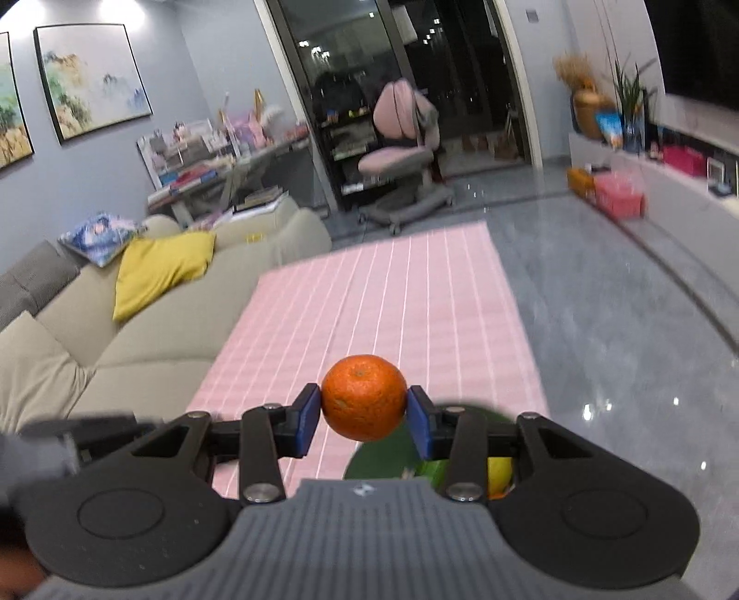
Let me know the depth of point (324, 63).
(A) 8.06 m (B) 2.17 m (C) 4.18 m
B
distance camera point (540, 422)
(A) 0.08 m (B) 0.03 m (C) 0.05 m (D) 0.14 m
A
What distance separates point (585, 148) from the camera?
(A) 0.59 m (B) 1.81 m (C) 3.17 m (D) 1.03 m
B
